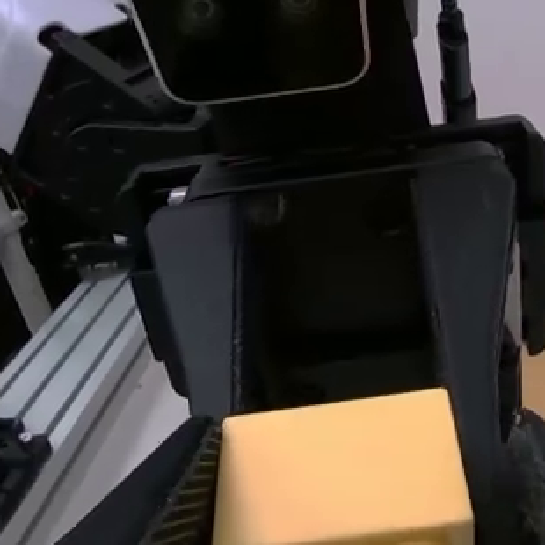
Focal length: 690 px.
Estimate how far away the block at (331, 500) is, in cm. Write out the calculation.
Actual size ~ 3.1 cm
Edges: (217, 500), (468, 500)
Size in the image = 468 - 217 = 251 px
Distance = focal length * actual size / size in the image = 690 * 3.1 / 251 = 8.5 cm
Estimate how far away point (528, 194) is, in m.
0.163
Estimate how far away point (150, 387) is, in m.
0.639
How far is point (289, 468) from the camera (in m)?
0.087
